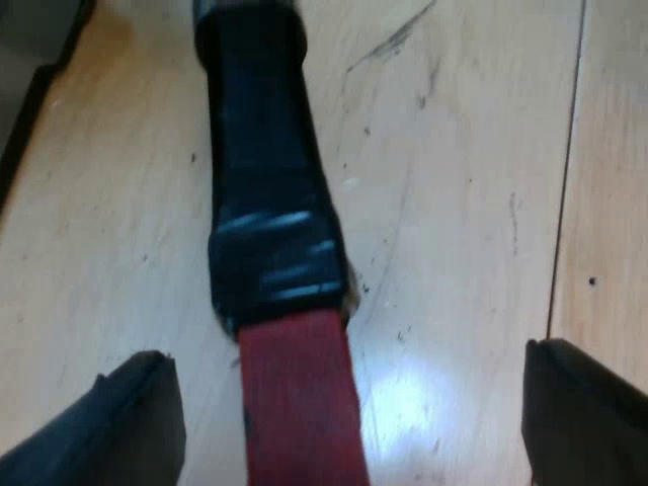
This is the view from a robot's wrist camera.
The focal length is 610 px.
which is nearer, the pale wooden tabletop at (456, 203) or point (311, 355) Answer: point (311, 355)
How far back from the lens is point (614, 46) in millimeters? No need to be exact. Answer: 305mm
What's the range from the camera to point (19, 153) in millimeters? No need to be exact. Answer: 291mm
Camera-to-point (286, 174) range in millimeters? No need to be exact. Answer: 110mm
